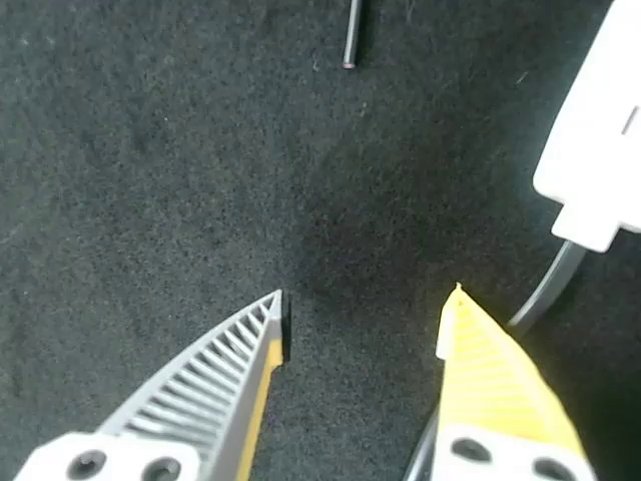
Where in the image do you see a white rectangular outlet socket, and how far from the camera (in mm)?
(601, 121), 95 mm

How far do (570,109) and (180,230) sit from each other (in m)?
0.105

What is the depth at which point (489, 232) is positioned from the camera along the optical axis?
117mm

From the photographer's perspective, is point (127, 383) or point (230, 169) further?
point (127, 383)

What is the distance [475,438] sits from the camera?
7.1 centimetres

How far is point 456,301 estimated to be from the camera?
115 millimetres

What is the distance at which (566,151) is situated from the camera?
0.099 m

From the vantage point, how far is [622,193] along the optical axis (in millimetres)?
93

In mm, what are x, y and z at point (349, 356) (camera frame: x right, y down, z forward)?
(11, 35, 132)

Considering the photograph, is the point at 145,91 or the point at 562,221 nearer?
the point at 562,221

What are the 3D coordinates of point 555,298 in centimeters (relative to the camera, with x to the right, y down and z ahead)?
(6.2, 1.6, 11.7)

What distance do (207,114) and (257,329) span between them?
6.2 centimetres

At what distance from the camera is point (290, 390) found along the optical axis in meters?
0.138

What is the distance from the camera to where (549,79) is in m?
0.108

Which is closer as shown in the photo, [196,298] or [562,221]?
[562,221]

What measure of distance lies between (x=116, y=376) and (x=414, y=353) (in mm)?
96

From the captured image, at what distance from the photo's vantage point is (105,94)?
13.3cm

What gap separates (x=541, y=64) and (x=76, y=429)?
7.09 inches
